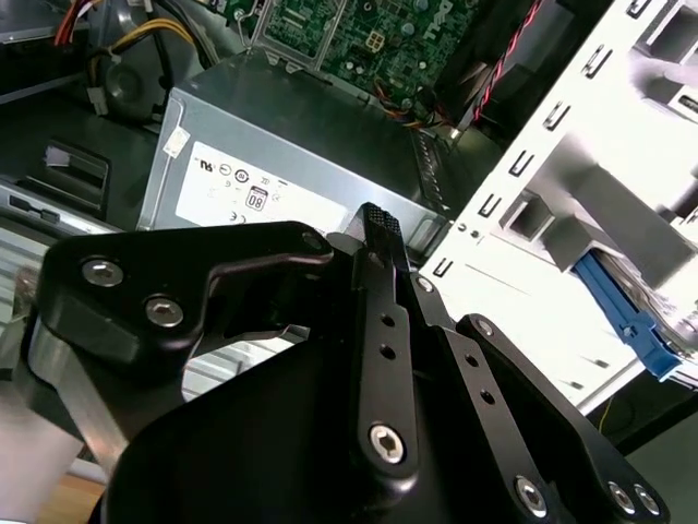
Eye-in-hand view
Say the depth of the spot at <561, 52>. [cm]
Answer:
16.6 centimetres
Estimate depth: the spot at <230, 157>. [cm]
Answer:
20.2 centimetres
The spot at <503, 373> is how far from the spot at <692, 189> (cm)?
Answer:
35.7 centimetres
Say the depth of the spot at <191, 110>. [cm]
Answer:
19.1 centimetres
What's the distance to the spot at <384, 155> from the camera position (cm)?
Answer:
24.5 centimetres
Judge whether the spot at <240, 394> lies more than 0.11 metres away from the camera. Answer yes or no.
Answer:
No
